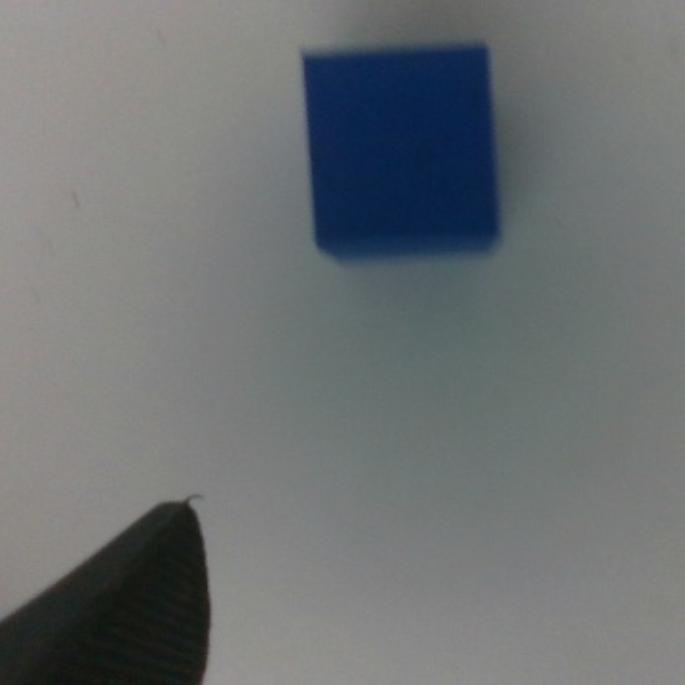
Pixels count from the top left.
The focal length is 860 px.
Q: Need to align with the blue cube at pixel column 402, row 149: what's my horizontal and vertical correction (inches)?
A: left: 0.5 inches, up: 1.4 inches
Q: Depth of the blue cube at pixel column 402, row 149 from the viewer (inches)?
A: approximately 8.9 inches
